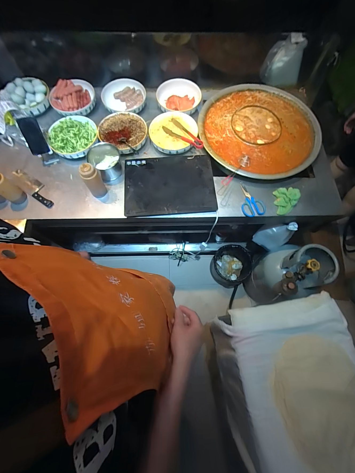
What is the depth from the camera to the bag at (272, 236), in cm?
110.4
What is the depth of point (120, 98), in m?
1.016
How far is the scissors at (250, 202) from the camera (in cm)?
90.9
